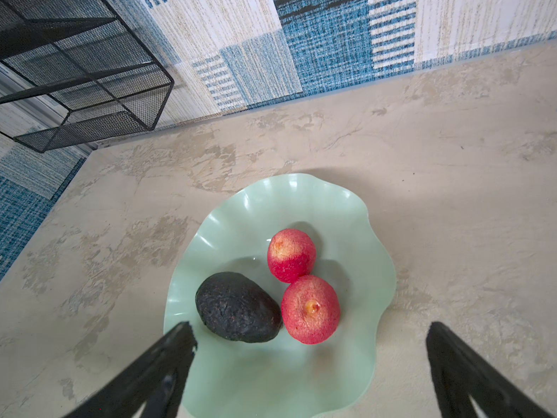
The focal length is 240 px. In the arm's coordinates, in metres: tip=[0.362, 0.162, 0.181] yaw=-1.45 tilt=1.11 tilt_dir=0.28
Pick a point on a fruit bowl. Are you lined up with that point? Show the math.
Fruit bowl: pixel (277, 378)
Going straight down, the gripper lands at: (355, 361)
Error right in the image ~ -0.076 m
Error up in the image ~ -0.009 m
Image right, in the arm's axes = (cos(yaw), sin(yaw)) = (cos(-1.45), sin(-1.45)) = (0.121, -0.993)
Image up, in the arm's axes = (-sin(yaw), cos(yaw)) = (0.993, 0.121)
Move = error right * image right + error up * image up = -0.076 * (0.121, -0.993) + (-0.009) * (0.993, 0.121) = (-0.018, 0.074) m
Target = tip + move = (0.362, 0.162) + (-0.018, 0.074) = (0.344, 0.236) m
Distance to move = sqrt((-0.018)**2 + 0.074**2) = 0.076 m
Lined up (within 0.02 m)? 0.076 >= 0.02, so no
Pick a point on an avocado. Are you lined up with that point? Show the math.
Avocado: pixel (239, 312)
Going straight down, the gripper lands at: (355, 361)
Error right in the image ~ -0.102 m
Error up in the image ~ 0.039 m
Image right, in the arm's axes = (cos(yaw), sin(yaw)) = (cos(-1.45), sin(-1.45)) = (0.121, -0.993)
Image up, in the arm's axes = (-sin(yaw), cos(yaw)) = (0.993, 0.121)
Move = error right * image right + error up * image up = -0.102 * (0.121, -0.993) + 0.039 * (0.993, 0.121) = (0.026, 0.106) m
Target = tip + move = (0.362, 0.162) + (0.026, 0.106) = (0.388, 0.268) m
Distance to move = sqrt(0.026**2 + 0.106**2) = 0.109 m
Lined up (within 0.02 m)? 0.109 >= 0.02, so no
